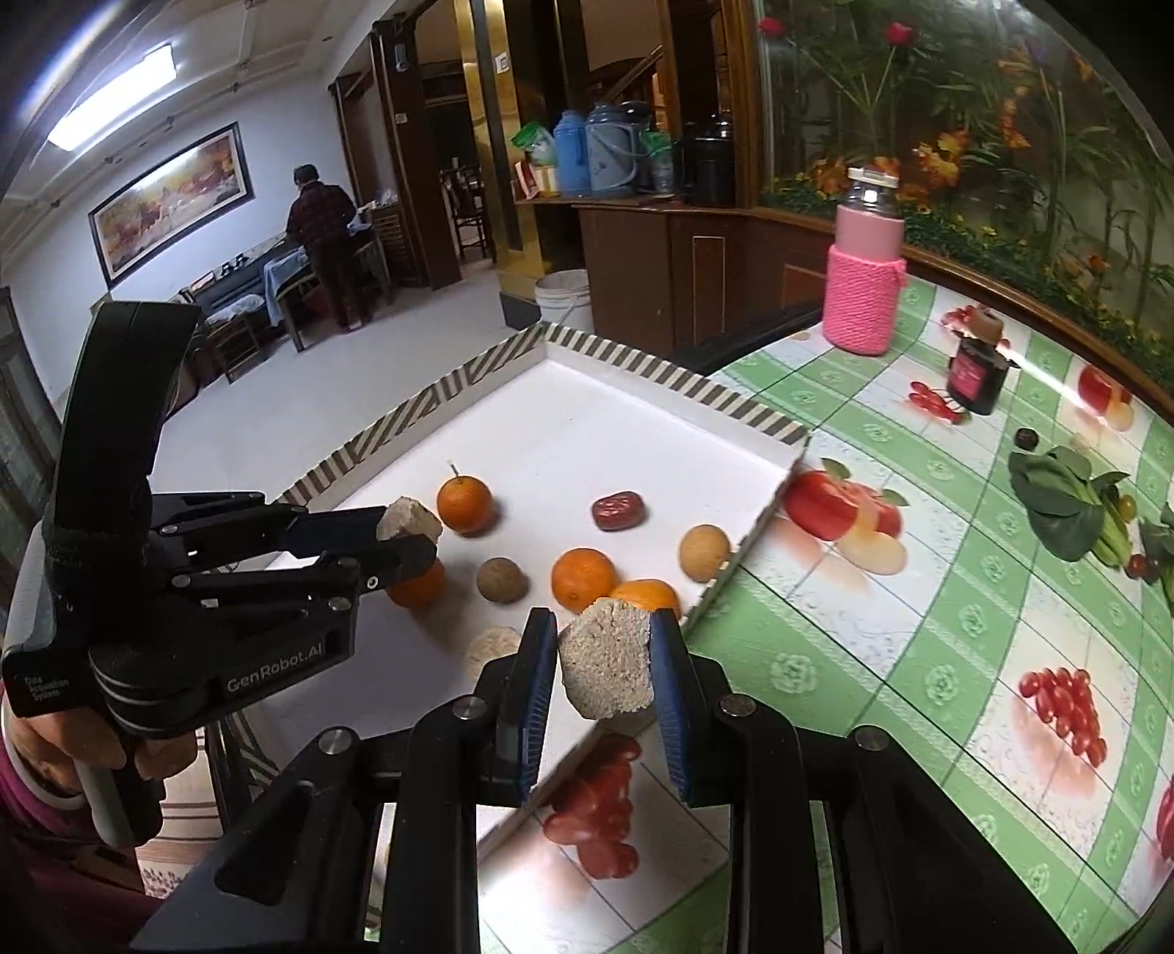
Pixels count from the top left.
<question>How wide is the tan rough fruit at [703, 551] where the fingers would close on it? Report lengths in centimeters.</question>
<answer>2.3</answer>
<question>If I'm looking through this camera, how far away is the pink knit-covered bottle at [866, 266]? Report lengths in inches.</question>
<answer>12.4</answer>
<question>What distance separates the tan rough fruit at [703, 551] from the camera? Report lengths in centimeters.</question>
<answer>20.8</answer>
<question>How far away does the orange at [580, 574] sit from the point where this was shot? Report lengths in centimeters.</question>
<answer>20.1</answer>
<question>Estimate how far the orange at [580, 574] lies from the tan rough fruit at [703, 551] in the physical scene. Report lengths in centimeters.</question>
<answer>5.8</answer>
